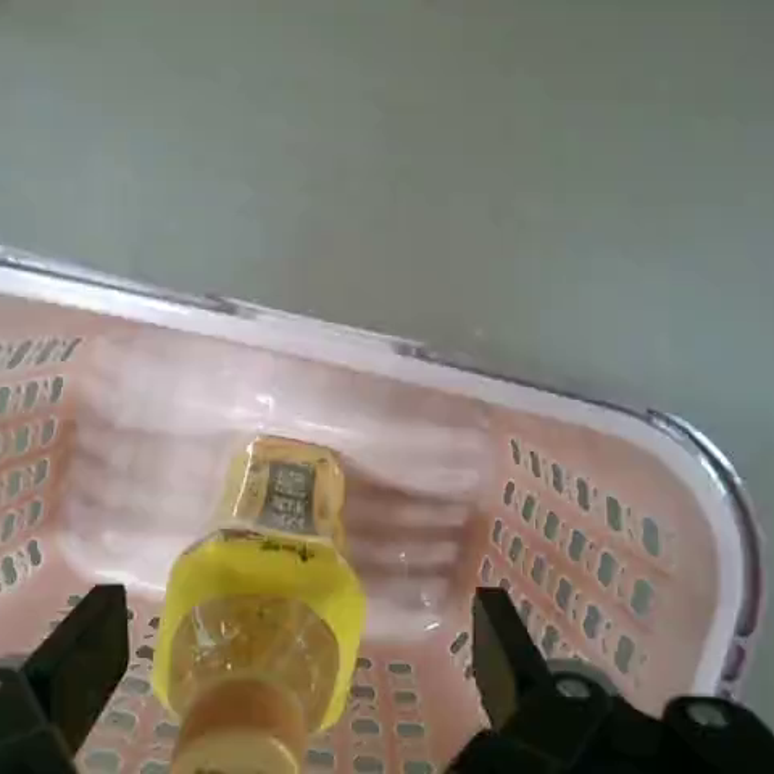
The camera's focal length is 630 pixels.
The remaining forward travel before the fingers are even with the yellow drink at (255, 620) is eight millimetres.
The pink basket at (590, 532) lies roughly one hundred forty-seven millimetres from the fingertips.
To line the gripper up with the yellow drink at (255, 620), it should move thirteen millimetres left and ten millimetres down.
